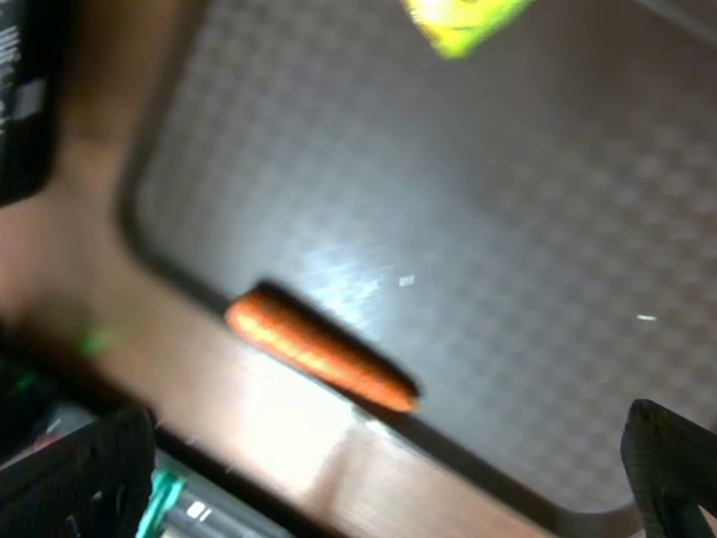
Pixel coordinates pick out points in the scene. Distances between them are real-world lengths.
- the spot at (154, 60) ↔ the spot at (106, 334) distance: 20.7 centimeters
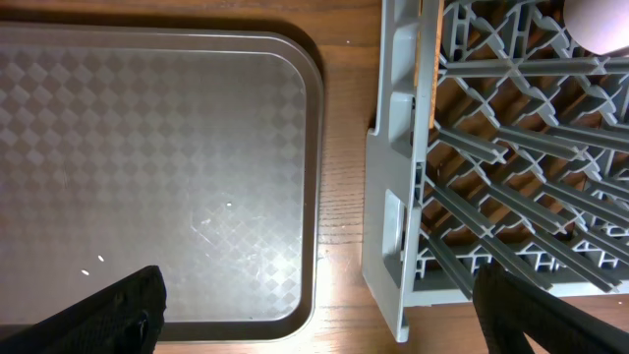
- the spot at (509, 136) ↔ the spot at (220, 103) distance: 24.6 centimeters
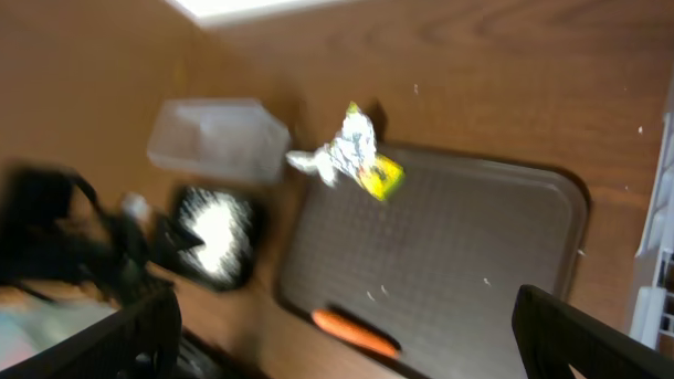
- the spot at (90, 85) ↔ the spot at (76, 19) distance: 14.6 centimeters
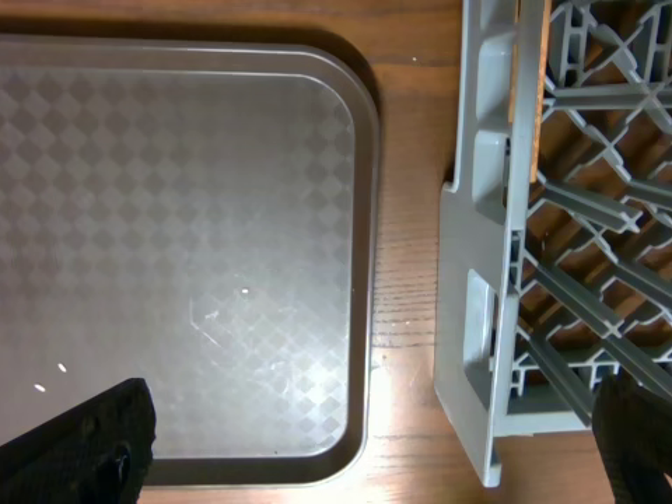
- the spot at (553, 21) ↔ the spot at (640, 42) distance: 5.1 centimeters
